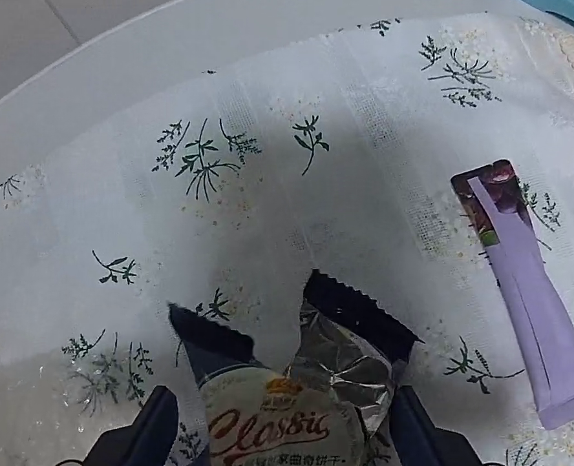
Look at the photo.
> How far is the purple sachet near x=530, y=301 from the torn dark blue cookie wrapper near x=278, y=443? In cm, please. Digits only.
10.2
> The point at x=17, y=54 is how far from the camera? In cm, please. Digits only.
21.1
> Would you say the point at x=442, y=253 or the torn dark blue cookie wrapper near x=278, y=443 is farther from the camera?
point at x=442, y=253
> How far from the point at x=569, y=337 is the point at x=217, y=161? In cm, please. Digits only.
15.5
> What depth would a depth sensor at the camera report for the purple sachet near x=530, y=301? In cm, please. Digits only.
12.4
> the camera and the point at x=343, y=26 more than 8.2 centimetres apart? (yes/no)
yes
> The point at x=211, y=379 vs the point at x=345, y=217: is the first one nearer the camera? (yes/no)
yes
